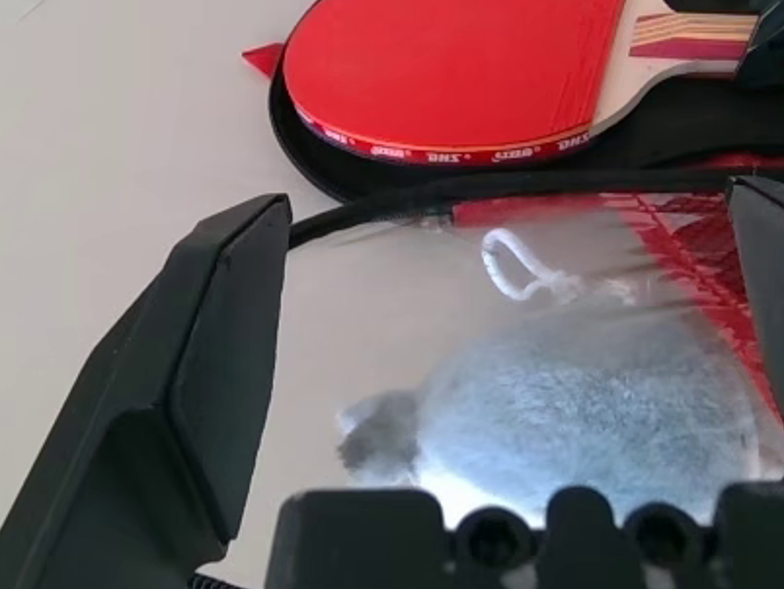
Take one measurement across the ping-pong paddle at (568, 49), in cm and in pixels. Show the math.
True size ~ 19.0 cm
Edges: (285, 57), (743, 45)
Apparent size = sqrt((743 - 285)**2 + (57 - 45)**2) = 458 px
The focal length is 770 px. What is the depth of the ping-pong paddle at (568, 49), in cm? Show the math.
Depth = focal length * true size / apparent size = 770 * 19.0 / 458 = 31.9 cm
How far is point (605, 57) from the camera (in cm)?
31.0
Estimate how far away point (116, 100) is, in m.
0.37
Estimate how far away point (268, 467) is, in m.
0.25
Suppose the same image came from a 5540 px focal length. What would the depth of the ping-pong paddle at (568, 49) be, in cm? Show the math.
Depth = focal length * true size / apparent size = 5540 * 19.0 / 458 = 229.8 cm
